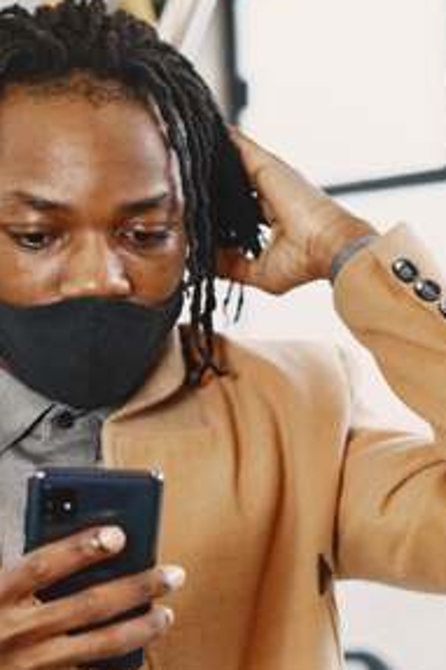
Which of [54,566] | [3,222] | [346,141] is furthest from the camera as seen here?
[346,141]

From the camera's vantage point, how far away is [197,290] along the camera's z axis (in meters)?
1.54

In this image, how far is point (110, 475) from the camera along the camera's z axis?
1.19 m

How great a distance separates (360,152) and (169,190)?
2.27 metres

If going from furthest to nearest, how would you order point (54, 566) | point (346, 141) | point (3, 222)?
1. point (346, 141)
2. point (3, 222)
3. point (54, 566)

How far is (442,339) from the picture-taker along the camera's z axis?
139cm

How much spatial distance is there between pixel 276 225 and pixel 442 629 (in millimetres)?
2051

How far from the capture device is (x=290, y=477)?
1.47 metres

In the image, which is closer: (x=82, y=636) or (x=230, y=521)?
(x=82, y=636)

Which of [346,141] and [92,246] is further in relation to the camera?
[346,141]

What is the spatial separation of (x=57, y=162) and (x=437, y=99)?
6.87ft

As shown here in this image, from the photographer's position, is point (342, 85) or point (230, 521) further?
point (342, 85)

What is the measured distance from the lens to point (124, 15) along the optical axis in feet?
5.03

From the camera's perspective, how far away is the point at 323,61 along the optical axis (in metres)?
3.82

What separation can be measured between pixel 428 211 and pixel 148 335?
2.06 meters

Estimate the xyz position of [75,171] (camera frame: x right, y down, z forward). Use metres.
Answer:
(-0.11, -0.12, 1.35)

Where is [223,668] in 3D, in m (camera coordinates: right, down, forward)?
(0.00, 0.26, 1.41)

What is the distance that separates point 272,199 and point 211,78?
2.67 m

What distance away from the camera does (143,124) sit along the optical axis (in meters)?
1.40

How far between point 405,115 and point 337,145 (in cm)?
30

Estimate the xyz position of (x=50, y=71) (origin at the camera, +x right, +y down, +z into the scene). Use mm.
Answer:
(-139, -212, 1441)

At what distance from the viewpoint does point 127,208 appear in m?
1.36

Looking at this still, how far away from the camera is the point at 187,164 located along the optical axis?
1438 mm
